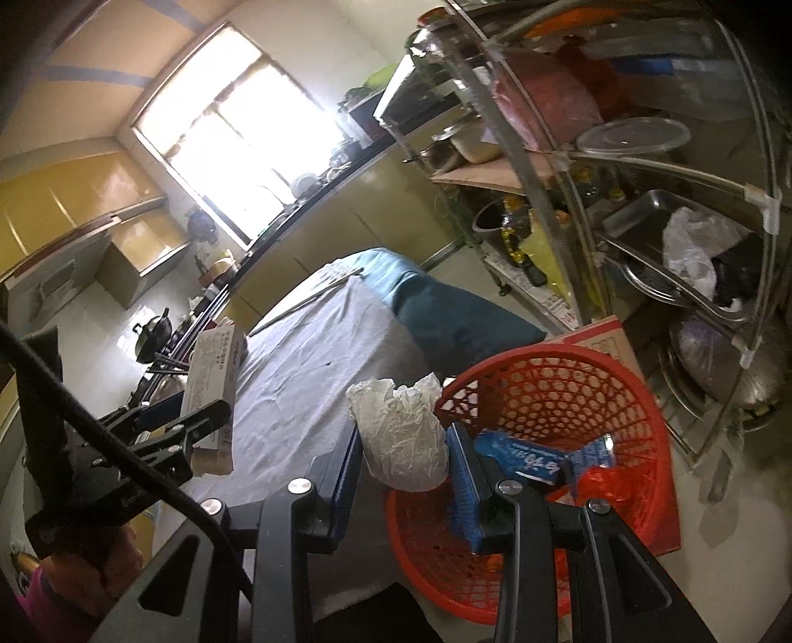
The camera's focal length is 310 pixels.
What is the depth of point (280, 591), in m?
0.042
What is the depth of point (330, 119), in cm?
167.9
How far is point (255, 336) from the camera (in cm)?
83.4
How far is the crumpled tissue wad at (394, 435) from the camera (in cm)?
11.8
